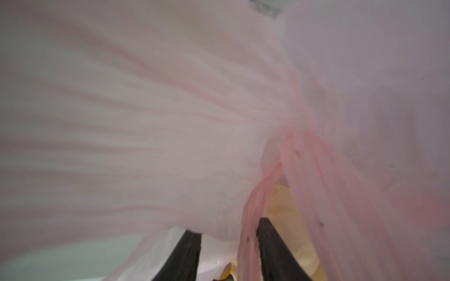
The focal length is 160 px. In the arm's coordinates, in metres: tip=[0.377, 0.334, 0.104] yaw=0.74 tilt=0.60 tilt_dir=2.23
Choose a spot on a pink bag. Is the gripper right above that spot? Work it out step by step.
Pink bag: at (150, 94)
Going straight down, the gripper lands at: (222, 196)
Error right in the picture ~ -0.085 m
Error up in the picture ~ 0.110 m
Picture right, in the arm's axes = (cos(yaw), sin(yaw)) = (cos(0.74), sin(0.74)) = (0.738, 0.674)
Picture up, in the arm's axes = (-sin(yaw), cos(yaw)) = (-0.674, 0.738)
Move = error right * picture right + error up * picture up = -0.085 * (0.738, 0.674) + 0.110 * (-0.674, 0.738) = (-0.137, 0.024) m
Target = tip + move = (0.377, 0.334) + (-0.137, 0.024) = (0.240, 0.358) m
Distance to move = sqrt((-0.137)**2 + 0.024**2) = 0.139 m
Lined up (within 0.02 m)? 0.139 >= 0.02, so no
